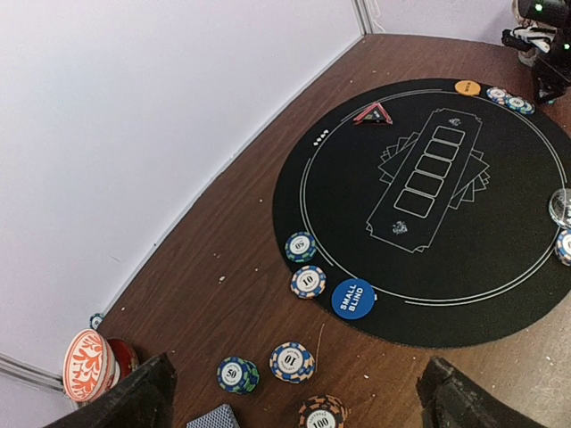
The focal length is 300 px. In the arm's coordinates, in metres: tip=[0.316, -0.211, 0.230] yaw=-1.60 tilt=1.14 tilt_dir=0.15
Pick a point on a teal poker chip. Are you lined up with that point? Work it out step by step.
Teal poker chip: pixel (300, 245)
Going straight down, the gripper lands at: (377, 406)
Error right in the image ≈ -0.072 m
Error up in the image ≈ 0.200 m
Image right, in the arm's axes = (cos(yaw), sin(yaw)) = (cos(-1.60), sin(-1.60)) = (-0.029, -1.000)
Image up, in the arm's axes = (-sin(yaw), cos(yaw)) = (1.000, -0.029)
Move = error right * image right + error up * image up = -0.072 * (-0.029, -1.000) + 0.200 * (1.000, -0.029) = (0.202, 0.066) m
Target = tip + move = (0.316, -0.211) + (0.202, 0.066) = (0.518, -0.145) m
Distance to move = sqrt(0.202^2 + 0.066^2) = 0.213 m
Lined up (within 0.02 m)? 0.213 >= 0.02, so no
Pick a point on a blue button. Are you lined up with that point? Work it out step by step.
Blue button: pixel (353, 294)
Going straight down, the gripper lands at: (377, 406)
Error right in the image ≈ -0.013 m
Error up in the image ≈ 0.125 m
Image right, in the arm's axes = (cos(yaw), sin(yaw)) = (cos(-1.60), sin(-1.60)) = (-0.029, -1.000)
Image up, in the arm's axes = (-sin(yaw), cos(yaw)) = (1.000, -0.029)
Move = error right * image right + error up * image up = -0.013 * (-0.029, -1.000) + 0.125 * (1.000, -0.029) = (0.125, 0.009) m
Target = tip + move = (0.316, -0.211) + (0.125, 0.009) = (0.441, -0.202) m
Distance to move = sqrt(0.125^2 + 0.009^2) = 0.125 m
Lined up (within 0.02 m)? 0.125 >= 0.02, so no
